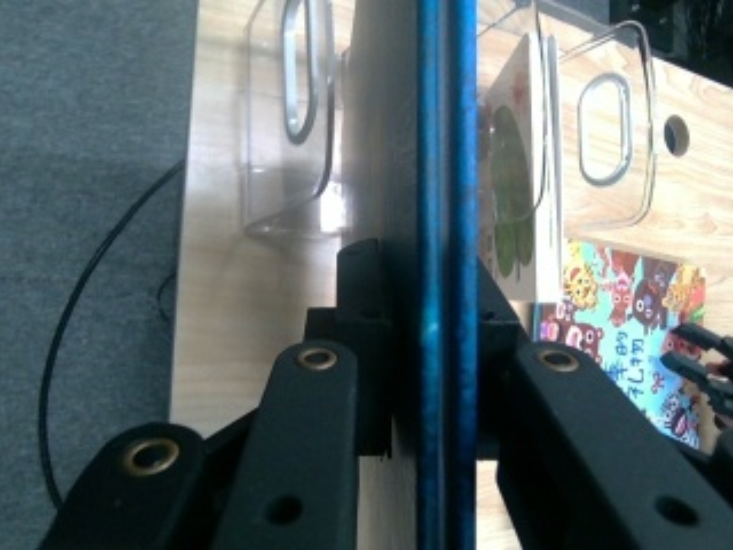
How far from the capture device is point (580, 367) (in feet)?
0.245

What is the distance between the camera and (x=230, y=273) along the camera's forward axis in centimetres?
34.9

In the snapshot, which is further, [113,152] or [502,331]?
[113,152]

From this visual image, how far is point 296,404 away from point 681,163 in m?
0.676

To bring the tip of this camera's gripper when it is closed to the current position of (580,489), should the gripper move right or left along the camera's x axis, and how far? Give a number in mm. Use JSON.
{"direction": "right", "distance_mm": 16}

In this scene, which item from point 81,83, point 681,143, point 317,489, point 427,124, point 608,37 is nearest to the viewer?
point 317,489

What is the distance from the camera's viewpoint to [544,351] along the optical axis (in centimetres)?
7.9

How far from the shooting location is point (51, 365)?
835 mm

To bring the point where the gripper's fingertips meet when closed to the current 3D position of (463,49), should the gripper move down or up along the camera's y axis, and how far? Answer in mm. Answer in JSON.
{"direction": "up", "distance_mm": 34}

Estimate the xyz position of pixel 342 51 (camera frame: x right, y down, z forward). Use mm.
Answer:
(-19, -178, 396)

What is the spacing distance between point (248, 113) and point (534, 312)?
0.305 m

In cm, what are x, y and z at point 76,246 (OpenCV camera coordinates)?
(-51.1, -5.1, 86.1)

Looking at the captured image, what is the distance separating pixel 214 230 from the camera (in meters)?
0.344

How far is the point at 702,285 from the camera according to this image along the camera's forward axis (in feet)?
1.890

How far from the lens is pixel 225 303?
0.347m

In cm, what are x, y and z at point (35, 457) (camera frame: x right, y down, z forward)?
(-56.0, 30.8, 82.2)

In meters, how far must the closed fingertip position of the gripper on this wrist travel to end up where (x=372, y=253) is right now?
0.012

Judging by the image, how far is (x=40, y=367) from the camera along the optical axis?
829mm

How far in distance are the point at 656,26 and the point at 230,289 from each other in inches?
72.64

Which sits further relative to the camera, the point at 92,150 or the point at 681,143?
the point at 92,150

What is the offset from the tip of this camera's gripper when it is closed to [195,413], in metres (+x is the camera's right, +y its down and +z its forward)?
(-0.124, 0.093, 0.224)

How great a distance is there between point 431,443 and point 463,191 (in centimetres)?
3.7

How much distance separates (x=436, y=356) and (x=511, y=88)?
1.062 feet

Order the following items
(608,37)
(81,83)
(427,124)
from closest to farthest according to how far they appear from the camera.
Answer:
(427,124) < (608,37) < (81,83)

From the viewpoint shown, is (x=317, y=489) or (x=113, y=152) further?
(x=113, y=152)

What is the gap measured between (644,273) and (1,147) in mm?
974

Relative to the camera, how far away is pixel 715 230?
0.629 meters
